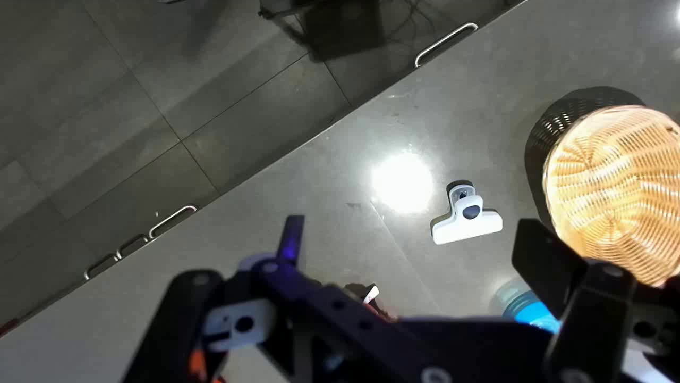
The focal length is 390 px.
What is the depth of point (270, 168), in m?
0.513
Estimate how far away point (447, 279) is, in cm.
53.7
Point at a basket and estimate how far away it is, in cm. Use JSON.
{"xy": [611, 180], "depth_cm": 49.0}
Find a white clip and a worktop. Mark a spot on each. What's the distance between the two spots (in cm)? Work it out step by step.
White clip: pixel (466, 227), depth: about 49.8 cm
Worktop: pixel (319, 202), depth: about 52.0 cm
Offset across the image: about 19.2 cm
Depth offset = 52.0 - 49.8 = 2.2 cm
Straight-line distance = sqrt(offset across the image^2 + depth offset^2) = sqrt(19.2^2 + 2.2^2) = 19.3 cm
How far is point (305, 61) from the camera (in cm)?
133.7
